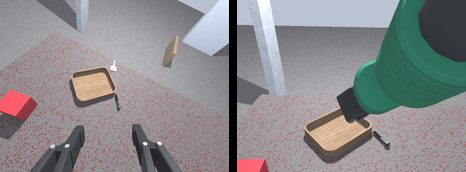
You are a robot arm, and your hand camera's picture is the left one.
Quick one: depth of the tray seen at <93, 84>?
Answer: The z-distance from the camera to the tray seen at <93, 84> is 43.9 cm.
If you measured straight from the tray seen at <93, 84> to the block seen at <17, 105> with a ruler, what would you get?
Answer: Measured in 3D, the distance from the tray seen at <93, 84> to the block seen at <17, 105> is 23.1 cm.
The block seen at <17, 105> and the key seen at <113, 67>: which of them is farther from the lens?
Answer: Out of the block seen at <17, 105> and the key seen at <113, 67>, the one further from the camera is the key.
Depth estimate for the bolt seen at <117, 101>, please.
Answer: Along the camera's viewing axis, the bolt seen at <117, 101> is 41.9 cm out.
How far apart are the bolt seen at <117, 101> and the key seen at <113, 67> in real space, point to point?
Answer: In the real scene, the bolt seen at <117, 101> and the key seen at <113, 67> are separated by 16.5 cm, point to point.
